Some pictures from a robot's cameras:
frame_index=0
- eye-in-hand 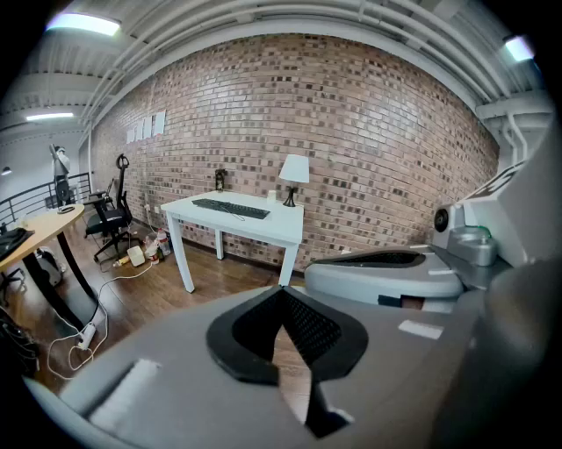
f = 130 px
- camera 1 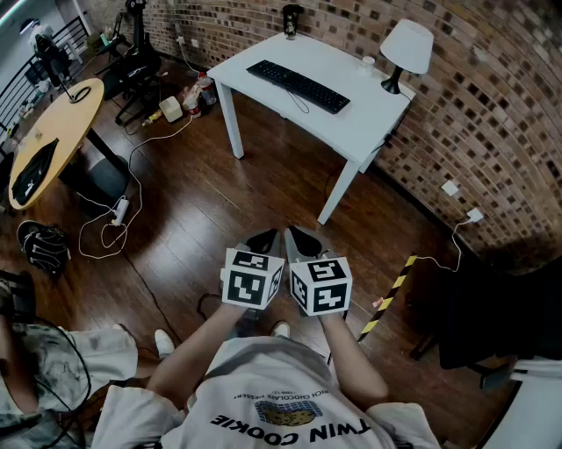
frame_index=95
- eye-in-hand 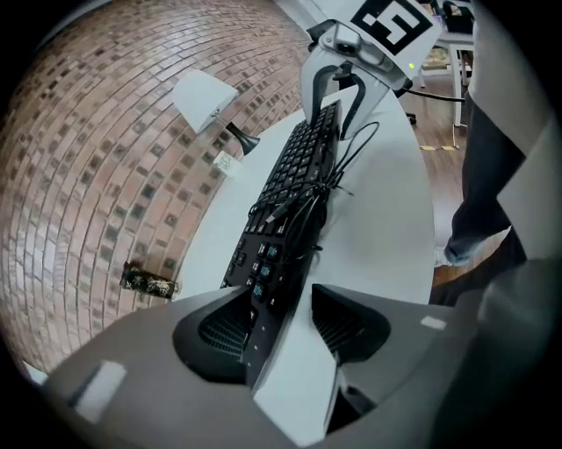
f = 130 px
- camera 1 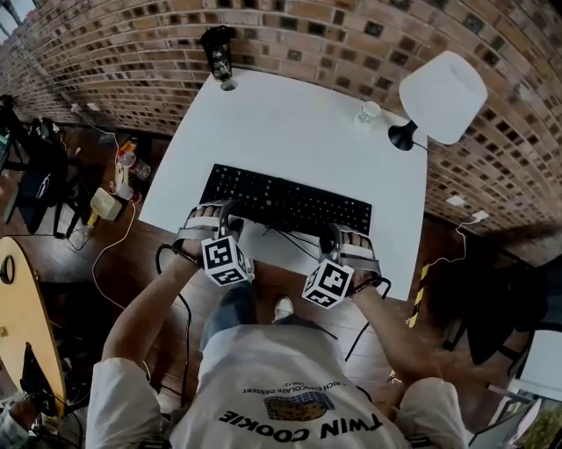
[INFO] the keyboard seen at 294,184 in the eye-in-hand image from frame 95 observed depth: 6 in.
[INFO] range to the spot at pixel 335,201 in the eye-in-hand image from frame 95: 6 in.
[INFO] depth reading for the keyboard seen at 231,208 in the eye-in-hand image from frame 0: 26 in.
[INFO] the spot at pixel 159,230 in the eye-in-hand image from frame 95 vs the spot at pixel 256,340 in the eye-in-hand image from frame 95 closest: The spot at pixel 256,340 in the eye-in-hand image from frame 95.
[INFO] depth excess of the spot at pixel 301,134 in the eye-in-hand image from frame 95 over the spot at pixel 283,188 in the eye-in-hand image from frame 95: 2 in.
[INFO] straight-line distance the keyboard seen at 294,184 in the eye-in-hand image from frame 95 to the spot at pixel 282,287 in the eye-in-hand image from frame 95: 4 in.
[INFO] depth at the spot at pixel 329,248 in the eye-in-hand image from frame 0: 46 in.
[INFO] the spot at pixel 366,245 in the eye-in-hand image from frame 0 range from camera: 43 in.
